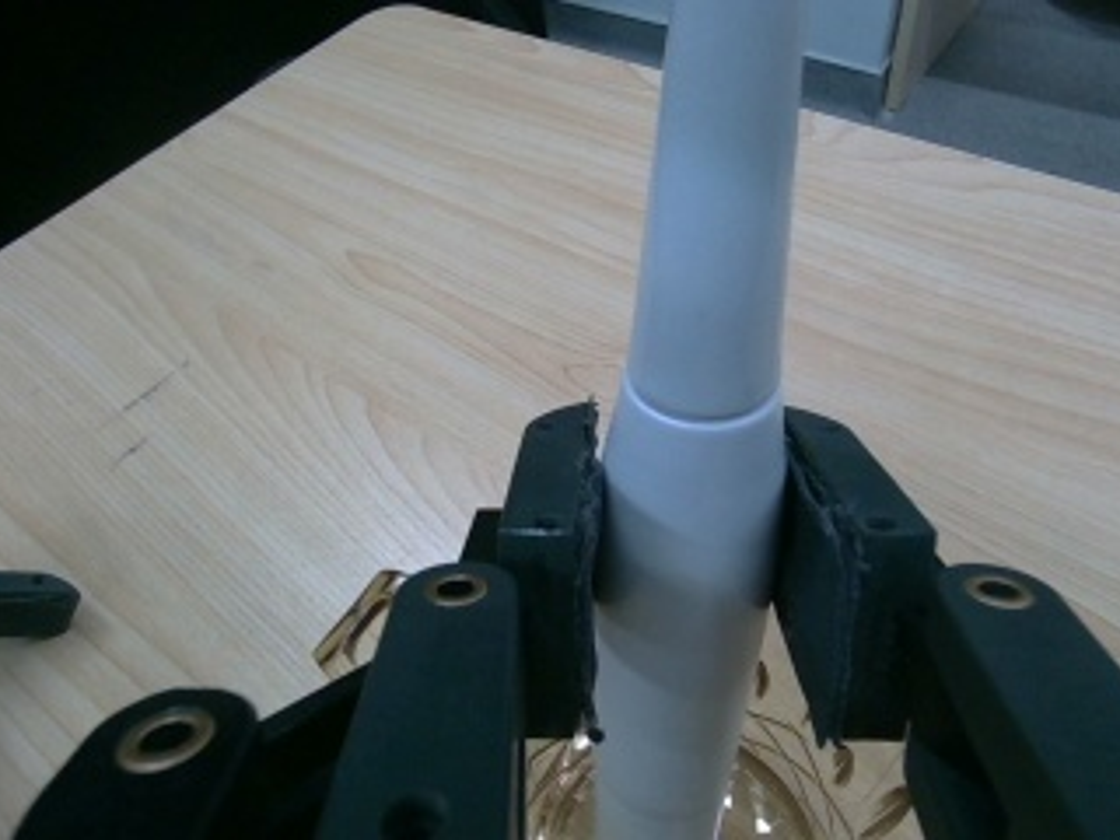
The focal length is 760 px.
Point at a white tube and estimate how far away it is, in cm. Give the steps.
Pixel: (694, 446)
Edge pixels: (616, 414), (780, 424)
Apparent size = √((780 − 616)² + (424 − 414)²) = 164 px
True size ≈ 1.9 cm
Distance = focal length × true size ÷ apparent size = 760 × 1.9 ÷ 164 = 8.8 cm
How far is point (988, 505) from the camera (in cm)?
22.7
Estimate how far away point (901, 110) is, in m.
1.31
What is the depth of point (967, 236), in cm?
29.5
